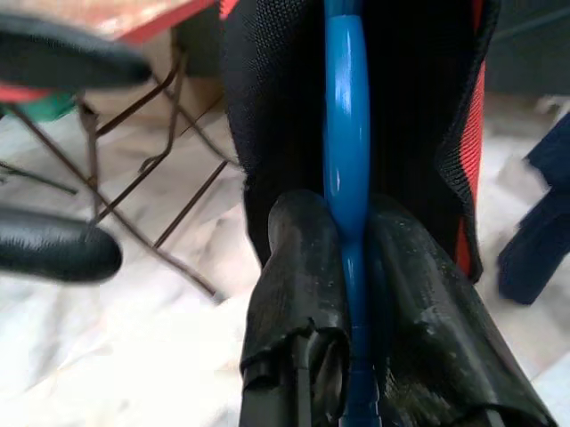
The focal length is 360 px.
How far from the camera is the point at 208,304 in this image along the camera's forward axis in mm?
967

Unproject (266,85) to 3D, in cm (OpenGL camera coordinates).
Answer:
(-0.5, 3.2, -9.3)

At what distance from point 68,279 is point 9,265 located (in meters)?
0.016

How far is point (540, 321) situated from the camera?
2.834ft

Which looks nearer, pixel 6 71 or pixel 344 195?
pixel 344 195

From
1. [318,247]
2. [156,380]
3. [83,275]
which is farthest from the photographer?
[156,380]

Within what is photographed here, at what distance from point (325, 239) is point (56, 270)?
0.277ft

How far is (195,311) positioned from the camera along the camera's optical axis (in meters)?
0.956

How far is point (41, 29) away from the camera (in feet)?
0.420

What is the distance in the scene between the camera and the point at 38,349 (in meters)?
0.918

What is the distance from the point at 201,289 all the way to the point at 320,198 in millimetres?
983

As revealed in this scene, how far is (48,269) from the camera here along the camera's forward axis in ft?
0.342

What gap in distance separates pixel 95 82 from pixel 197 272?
0.970m

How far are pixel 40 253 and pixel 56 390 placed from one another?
0.967 meters

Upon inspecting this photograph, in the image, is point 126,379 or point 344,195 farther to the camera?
point 126,379

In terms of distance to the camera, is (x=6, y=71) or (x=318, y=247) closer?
(x=318, y=247)

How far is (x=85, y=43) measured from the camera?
13.2 cm

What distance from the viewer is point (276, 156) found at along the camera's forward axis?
10.4 centimetres

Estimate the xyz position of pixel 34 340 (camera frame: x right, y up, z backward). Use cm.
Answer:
(-66.8, -34.9, -93.8)

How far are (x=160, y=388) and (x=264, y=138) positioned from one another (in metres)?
0.883

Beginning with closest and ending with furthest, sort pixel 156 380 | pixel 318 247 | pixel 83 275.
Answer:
pixel 318 247 → pixel 83 275 → pixel 156 380

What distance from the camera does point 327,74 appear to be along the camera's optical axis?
0.267 feet

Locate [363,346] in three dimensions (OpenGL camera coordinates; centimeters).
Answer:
(1.5, -2.8, -7.1)
